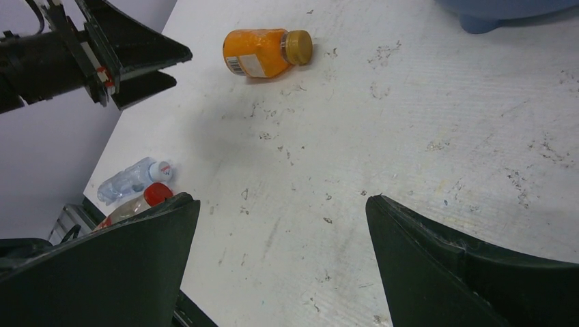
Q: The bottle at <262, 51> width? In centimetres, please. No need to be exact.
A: 6 centimeters
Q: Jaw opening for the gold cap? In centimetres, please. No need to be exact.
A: 4 centimeters
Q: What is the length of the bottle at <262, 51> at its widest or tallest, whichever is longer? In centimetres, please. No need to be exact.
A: 12 centimeters
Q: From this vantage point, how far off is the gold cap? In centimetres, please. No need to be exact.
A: 36 centimeters
